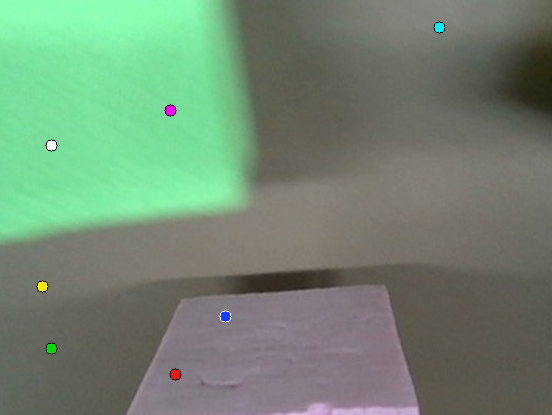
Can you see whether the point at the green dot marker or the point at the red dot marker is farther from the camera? It would be the point at the green dot marker.
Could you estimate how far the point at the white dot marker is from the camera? Somewhere near 132 millimeters.
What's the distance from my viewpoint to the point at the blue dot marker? The depth is 164 millimeters.
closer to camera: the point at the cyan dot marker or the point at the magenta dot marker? Pretty sure it's the point at the magenta dot marker.
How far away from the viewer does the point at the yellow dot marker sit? Looks like 206 millimeters.
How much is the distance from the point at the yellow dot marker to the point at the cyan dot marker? Roughly 151 millimeters.
